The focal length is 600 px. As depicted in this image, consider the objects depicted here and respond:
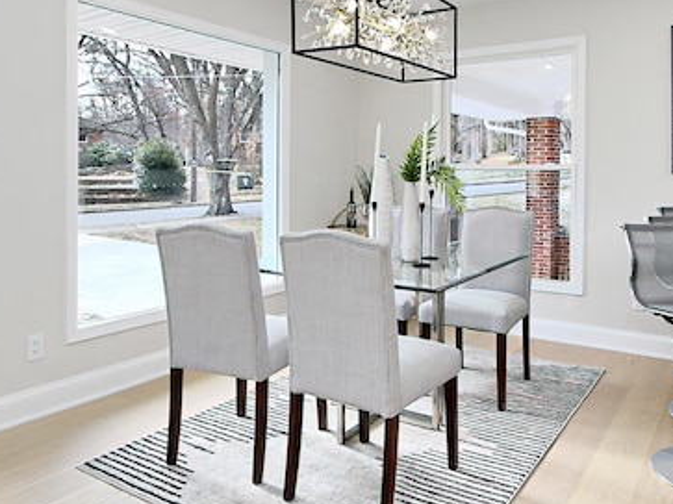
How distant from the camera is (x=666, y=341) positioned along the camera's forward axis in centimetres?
381

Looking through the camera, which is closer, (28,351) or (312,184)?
(28,351)

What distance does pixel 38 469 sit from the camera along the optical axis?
2727 millimetres

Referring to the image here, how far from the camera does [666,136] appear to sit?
369cm

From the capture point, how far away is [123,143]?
3.71m

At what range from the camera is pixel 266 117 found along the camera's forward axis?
457 cm

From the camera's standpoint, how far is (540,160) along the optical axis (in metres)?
4.40

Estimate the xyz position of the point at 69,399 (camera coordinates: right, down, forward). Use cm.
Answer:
(-136, 75, 342)

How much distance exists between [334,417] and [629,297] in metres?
2.29

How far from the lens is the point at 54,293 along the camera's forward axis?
3.38 metres

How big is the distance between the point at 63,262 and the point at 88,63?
3.63ft

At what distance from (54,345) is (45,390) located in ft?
0.72

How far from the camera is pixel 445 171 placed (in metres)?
3.15

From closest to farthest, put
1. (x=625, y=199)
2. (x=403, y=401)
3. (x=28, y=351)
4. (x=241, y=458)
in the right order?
1. (x=403, y=401)
2. (x=241, y=458)
3. (x=28, y=351)
4. (x=625, y=199)

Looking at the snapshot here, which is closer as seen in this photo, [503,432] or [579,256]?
[503,432]

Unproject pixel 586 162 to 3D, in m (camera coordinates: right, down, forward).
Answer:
(1.79, -0.64, 4.04)

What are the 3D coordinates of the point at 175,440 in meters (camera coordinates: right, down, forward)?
(-0.64, 0.76, 2.66)

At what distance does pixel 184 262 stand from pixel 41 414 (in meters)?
1.39

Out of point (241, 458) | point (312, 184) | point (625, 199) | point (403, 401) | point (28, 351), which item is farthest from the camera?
point (312, 184)

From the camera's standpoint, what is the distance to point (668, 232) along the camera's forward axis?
2.33 meters

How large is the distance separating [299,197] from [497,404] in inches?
90.4

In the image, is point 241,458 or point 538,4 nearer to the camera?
point 241,458

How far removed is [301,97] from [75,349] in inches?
92.8
